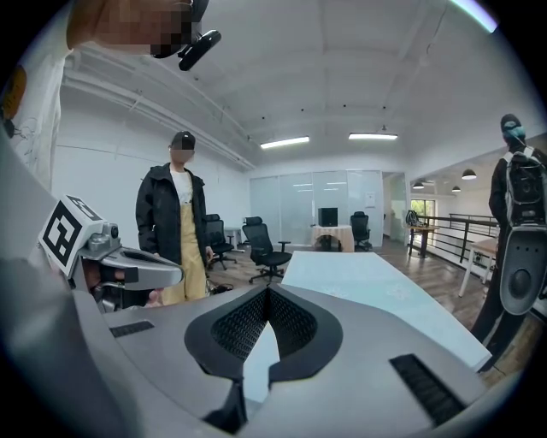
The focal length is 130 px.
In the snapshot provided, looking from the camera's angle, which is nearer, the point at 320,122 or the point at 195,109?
the point at 195,109

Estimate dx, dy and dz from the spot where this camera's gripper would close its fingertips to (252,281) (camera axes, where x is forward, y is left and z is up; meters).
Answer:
(1.925, 0.336, -1.025)

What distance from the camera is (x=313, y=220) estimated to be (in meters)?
3.904

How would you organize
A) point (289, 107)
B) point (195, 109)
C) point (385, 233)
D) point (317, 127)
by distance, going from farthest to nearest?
point (385, 233), point (317, 127), point (289, 107), point (195, 109)

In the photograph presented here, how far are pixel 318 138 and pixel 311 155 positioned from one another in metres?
0.646

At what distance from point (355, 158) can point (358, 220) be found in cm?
191.5

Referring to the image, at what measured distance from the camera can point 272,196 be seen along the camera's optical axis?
4.231 metres

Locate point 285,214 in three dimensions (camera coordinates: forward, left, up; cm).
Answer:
(414.1, -39.1, 11.9)

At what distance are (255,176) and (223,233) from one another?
2416mm

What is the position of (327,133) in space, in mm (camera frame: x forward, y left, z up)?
(3384, -1691, 2620)

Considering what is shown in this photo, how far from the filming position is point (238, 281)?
6.728 ft

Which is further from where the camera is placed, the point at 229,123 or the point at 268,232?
the point at 268,232

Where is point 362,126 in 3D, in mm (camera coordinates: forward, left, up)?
(2796, -2584, 2640)

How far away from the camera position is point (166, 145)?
1.813 meters

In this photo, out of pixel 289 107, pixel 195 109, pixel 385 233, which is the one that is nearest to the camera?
pixel 195 109

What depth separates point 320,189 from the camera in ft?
12.449

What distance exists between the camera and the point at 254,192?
4.406 m

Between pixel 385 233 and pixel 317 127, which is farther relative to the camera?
pixel 385 233

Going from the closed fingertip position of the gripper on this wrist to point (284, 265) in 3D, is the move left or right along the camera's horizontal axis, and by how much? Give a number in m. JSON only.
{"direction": "right", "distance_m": 0.249}

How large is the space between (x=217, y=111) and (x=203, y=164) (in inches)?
49.99

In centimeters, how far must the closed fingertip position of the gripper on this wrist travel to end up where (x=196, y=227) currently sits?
81.8

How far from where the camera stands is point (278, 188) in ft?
13.660

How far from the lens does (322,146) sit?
3675mm

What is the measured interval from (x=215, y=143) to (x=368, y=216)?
4.505 metres

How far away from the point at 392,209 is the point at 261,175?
4608 millimetres

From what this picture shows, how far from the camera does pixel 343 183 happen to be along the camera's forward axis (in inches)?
140.94

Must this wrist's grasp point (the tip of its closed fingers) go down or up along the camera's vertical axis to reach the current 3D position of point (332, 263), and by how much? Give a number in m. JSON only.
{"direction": "down", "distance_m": 0.315}
